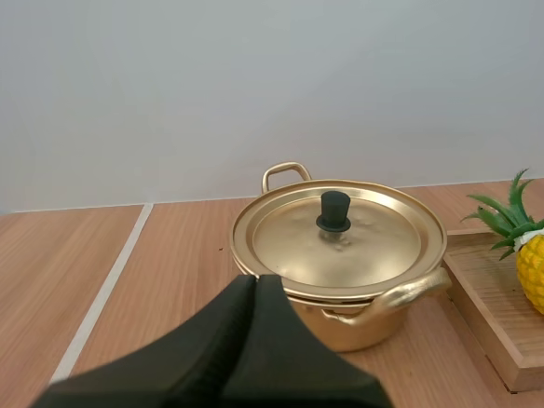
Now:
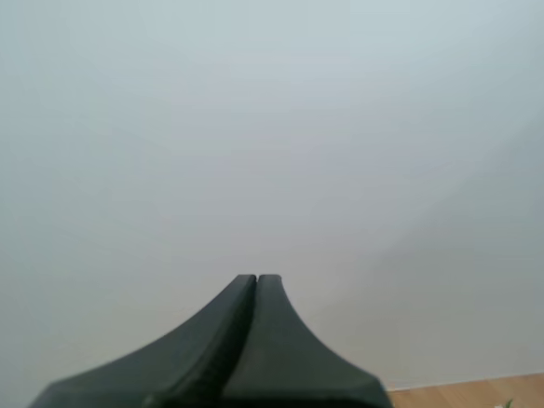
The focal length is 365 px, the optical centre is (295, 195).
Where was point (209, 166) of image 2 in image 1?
out of view
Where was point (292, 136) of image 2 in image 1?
out of view
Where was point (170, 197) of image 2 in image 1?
out of view
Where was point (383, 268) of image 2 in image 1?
[396, 25]
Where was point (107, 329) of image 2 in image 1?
[46, 83]
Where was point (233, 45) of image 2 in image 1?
out of view
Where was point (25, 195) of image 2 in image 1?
out of view
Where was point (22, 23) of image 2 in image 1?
out of view
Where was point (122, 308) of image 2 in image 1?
[60, 56]
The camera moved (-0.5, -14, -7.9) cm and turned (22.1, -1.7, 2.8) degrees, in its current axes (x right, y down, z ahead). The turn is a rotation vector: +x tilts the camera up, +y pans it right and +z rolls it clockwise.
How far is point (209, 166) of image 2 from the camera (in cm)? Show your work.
Same point in image 1: out of view, so can't triangulate
Estimated depth ≈ 48.9 cm
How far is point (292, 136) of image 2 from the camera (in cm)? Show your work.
Same point in image 1: out of view, so can't triangulate
Estimated depth ≈ 49.3 cm
